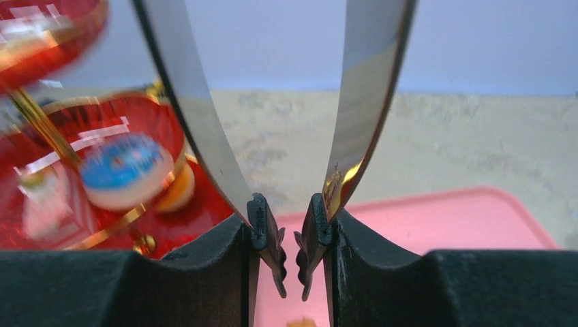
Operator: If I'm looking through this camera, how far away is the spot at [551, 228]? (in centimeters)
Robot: 31.8 cm.
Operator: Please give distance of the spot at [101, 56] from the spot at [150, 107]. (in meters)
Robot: 0.473 m.
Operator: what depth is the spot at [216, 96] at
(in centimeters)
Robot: 57.4 cm.
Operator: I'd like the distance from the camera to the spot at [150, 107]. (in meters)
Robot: 0.288 m.
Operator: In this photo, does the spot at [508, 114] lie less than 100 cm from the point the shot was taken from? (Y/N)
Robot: Y.
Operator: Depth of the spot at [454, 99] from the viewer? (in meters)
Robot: 0.506 m.
